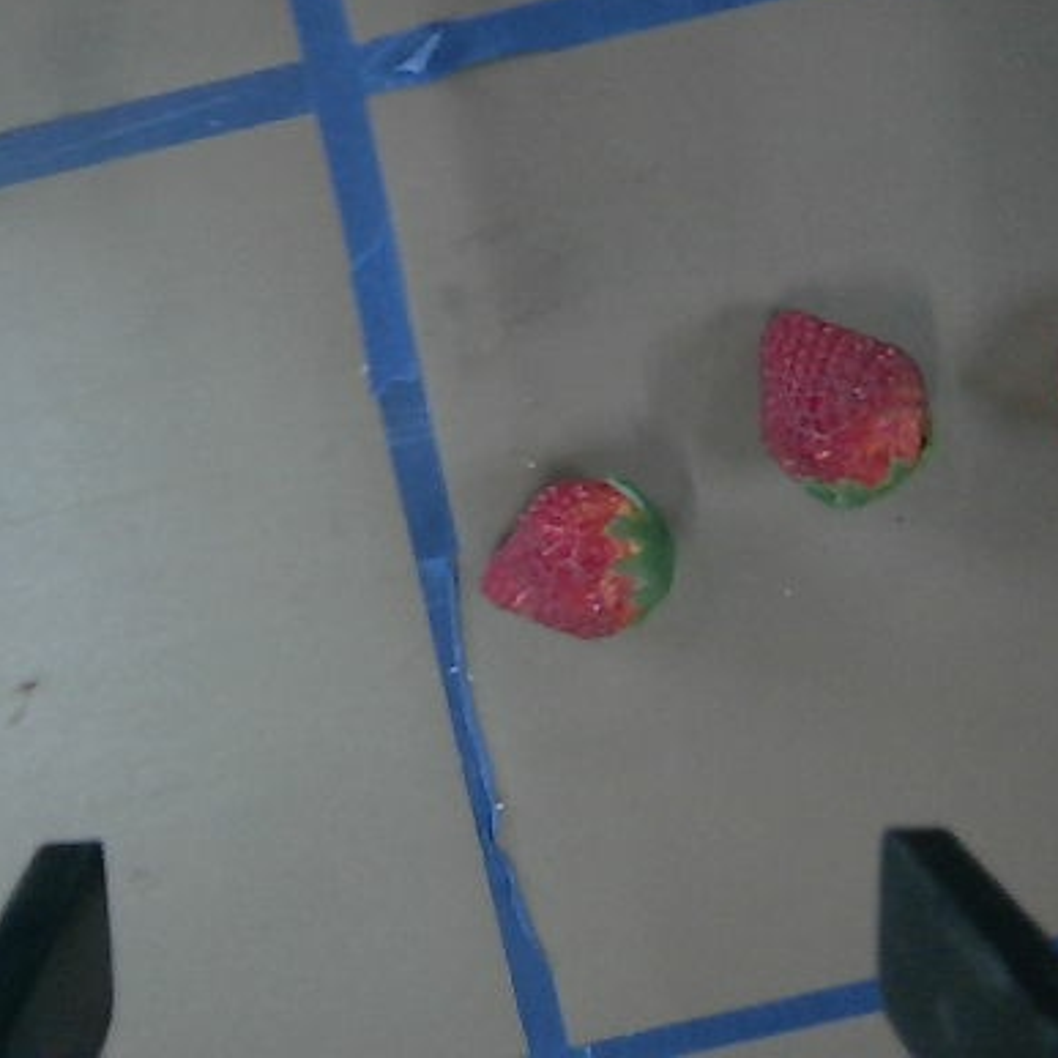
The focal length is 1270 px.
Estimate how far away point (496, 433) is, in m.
0.263
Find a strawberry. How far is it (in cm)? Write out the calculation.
Position in the image: (843, 395)
Edge pixels: (844, 329), (844, 507)
Apparent span = 507 − 329 = 178 px
Actual span ≈ 3.4 cm
Depth = focal length × actual span / apparent span = 1270 × 3.4 / 178 = 24.3 cm
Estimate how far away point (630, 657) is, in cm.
27.9
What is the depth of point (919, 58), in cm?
24.5
